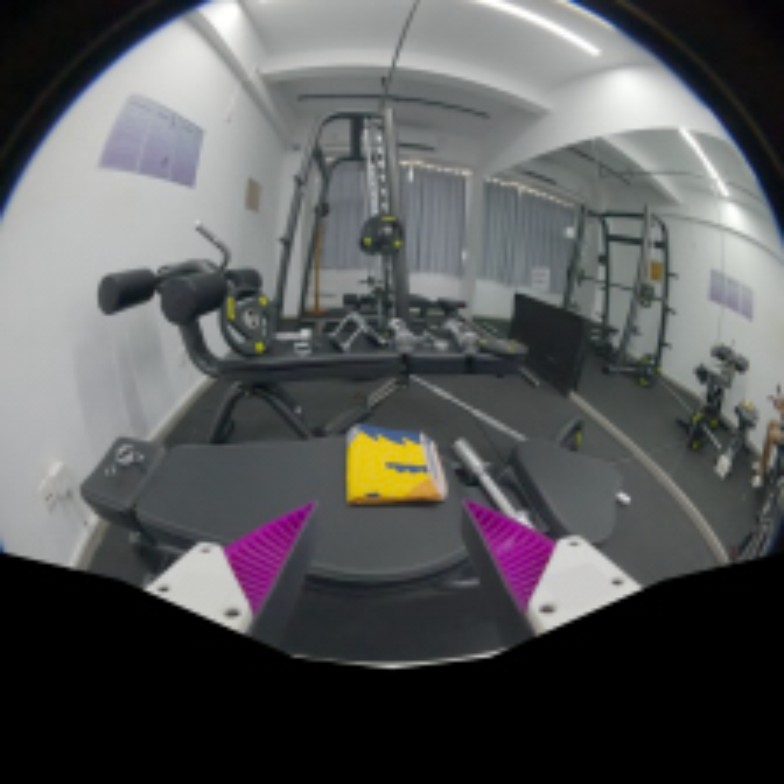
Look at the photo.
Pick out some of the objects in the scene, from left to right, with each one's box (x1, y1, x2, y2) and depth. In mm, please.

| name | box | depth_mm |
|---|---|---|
| black weight bench | [80, 438, 620, 588] | 472 |
| gray curtain | [322, 164, 466, 276] | 4199 |
| yellow folded towel | [346, 424, 448, 504] | 587 |
| gray curtain | [480, 182, 578, 294] | 4578 |
| black flat panel | [508, 294, 588, 396] | 2510 |
| wall poster | [532, 266, 550, 290] | 2676 |

